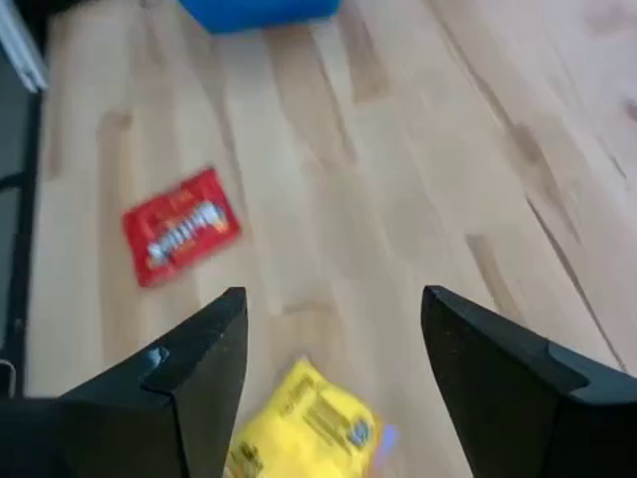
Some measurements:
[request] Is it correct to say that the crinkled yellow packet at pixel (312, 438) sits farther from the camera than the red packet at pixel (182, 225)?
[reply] No
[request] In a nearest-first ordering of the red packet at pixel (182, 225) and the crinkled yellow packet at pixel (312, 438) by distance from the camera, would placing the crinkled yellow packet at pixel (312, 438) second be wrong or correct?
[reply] Wrong
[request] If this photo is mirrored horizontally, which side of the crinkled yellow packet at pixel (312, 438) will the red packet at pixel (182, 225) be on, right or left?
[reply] Right
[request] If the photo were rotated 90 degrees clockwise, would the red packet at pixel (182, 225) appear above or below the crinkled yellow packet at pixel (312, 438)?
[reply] Above
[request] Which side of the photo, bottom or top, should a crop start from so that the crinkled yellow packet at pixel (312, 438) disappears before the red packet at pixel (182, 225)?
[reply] Bottom
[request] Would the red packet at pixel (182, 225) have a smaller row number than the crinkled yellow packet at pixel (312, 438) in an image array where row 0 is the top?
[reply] Yes
